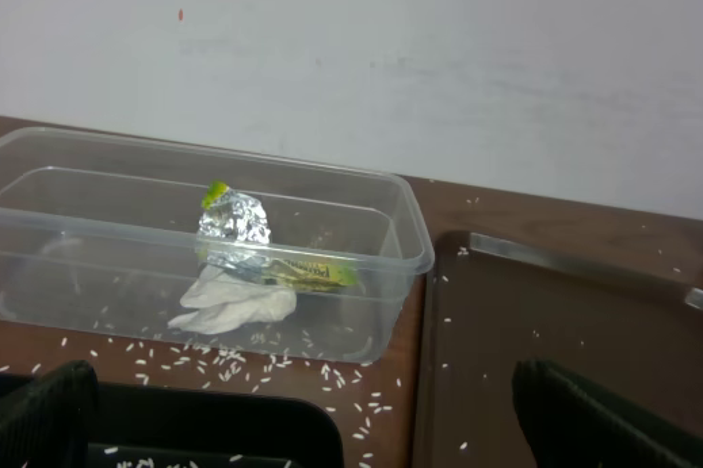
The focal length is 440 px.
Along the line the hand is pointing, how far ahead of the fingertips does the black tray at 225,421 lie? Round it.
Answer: 9 centimetres
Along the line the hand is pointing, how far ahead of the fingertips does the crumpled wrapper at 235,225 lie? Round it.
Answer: 26 centimetres
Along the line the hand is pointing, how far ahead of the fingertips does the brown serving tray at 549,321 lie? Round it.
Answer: 24 centimetres
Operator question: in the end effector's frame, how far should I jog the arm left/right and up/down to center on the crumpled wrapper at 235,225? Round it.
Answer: left: 6 centimetres, down: 9 centimetres
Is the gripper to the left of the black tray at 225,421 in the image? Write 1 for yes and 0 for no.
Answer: 0
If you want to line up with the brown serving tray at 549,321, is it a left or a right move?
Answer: right
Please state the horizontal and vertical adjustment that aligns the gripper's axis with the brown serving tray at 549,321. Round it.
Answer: right: 21 centimetres, down: 17 centimetres
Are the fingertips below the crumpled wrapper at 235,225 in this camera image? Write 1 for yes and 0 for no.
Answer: 1
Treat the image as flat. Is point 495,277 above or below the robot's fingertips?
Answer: above
